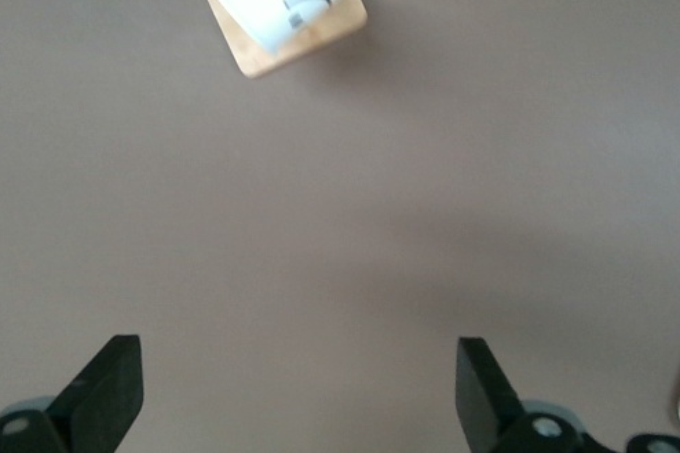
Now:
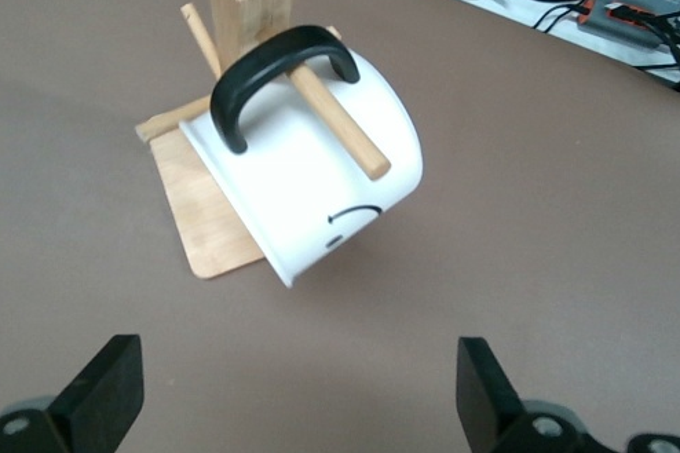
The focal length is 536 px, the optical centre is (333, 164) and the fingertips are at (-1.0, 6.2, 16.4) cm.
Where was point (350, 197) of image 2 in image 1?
out of view
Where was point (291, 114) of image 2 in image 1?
out of view
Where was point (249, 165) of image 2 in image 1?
out of view
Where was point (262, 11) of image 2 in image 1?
out of view
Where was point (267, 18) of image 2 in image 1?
out of view
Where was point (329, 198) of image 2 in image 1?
out of view
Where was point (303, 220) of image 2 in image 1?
[267, 7]
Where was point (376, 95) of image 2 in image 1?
out of view
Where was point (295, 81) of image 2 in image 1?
out of view
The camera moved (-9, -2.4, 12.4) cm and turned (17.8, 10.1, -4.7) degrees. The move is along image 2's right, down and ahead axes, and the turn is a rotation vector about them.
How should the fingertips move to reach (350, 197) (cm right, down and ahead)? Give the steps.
Same point in image 1: out of view, so can't triangulate
Depth by eye ≈ 23.8 cm
Right of the camera = (x - centre x) * depth / focal length = (350 - 333) * 23.8 / 536 = 0.8 cm
Down from the camera = (y - centre y) * depth / focal length = (197 - 164) * 23.8 / 536 = 1.5 cm
From the fingertips = (right, down, depth) - fingertips = (0.8, 1.5, 23.8) - (-1.0, 6.2, 16.4) = (1.8, -4.7, 7.4) cm
Would closing now pinch that exact spot? no
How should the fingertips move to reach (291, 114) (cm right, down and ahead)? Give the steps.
Same point in image 1: out of view, so can't triangulate
Depth by eye ≈ 23.0 cm
Right of the camera = (x - centre x) * depth / focal length = (291 - 333) * 23.0 / 536 = -1.8 cm
Down from the camera = (y - centre y) * depth / focal length = (114 - 164) * 23.0 / 536 = -2.1 cm
From the fingertips = (right, down, depth) - fingertips = (-1.8, -2.1, 23.0) - (-1.0, 6.2, 16.4) = (-0.8, -8.3, 6.6) cm
Would closing now pinch that exact spot? no
